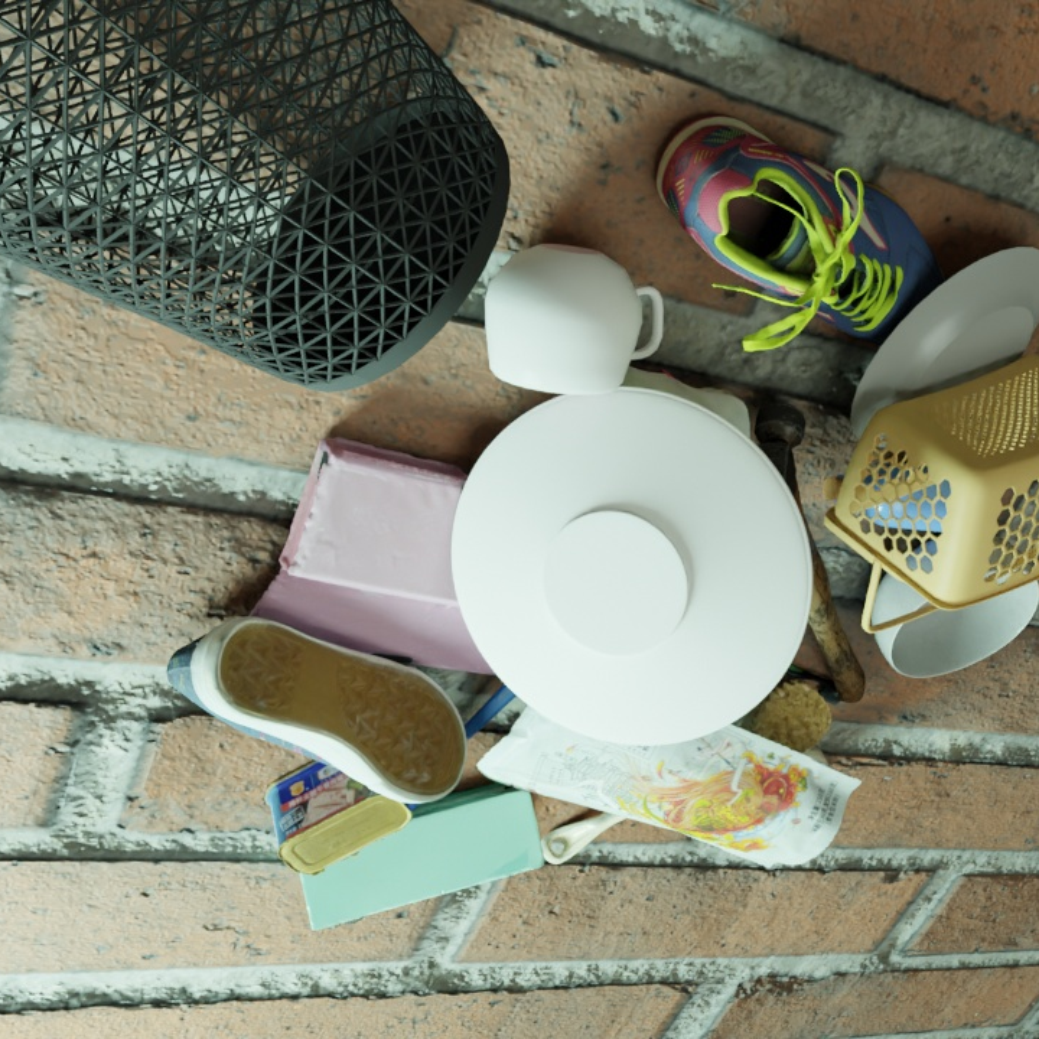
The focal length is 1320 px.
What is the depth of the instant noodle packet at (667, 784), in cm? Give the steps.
Edge pixels: (475, 765), (851, 794)
Real span across the view ≈ 29.0 cm
Span in pixels = √((851 - 475)² + (794 - 765)²) = 377 px
Depth = focal length × real span / span in pixels = 1320 × 29.0 / 377 = 101.5 cm
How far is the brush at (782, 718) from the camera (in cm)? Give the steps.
Edge pixels: (544, 838), (829, 728)
Real span across the view ≈ 25.3 cm
Span in pixels = √((829 - 544)² + (838 - 728)²) = 305 px
Depth = focal length × real span / span in pixels = 1320 × 25.3 / 305 = 109.5 cm
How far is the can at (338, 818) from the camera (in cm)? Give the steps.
Edge pixels: (287, 865), (403, 804)
Real span across the view ≈ 9.6 cm
Span in pixels = √((403 - 287)² + (865 - 804)²) = 131 px
Depth = focal length × real span / span in pixels = 1320 × 9.6 / 131 = 96.7 cm
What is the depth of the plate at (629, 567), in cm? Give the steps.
Edge pixels: (452, 567), (812, 567)
Real span across the view ≈ 21.7 cm
Span in pixels = 812 - 452 = 360 px
Depth = focal length × real span / span in pixels = 1320 × 21.7 / 360 = 79.6 cm
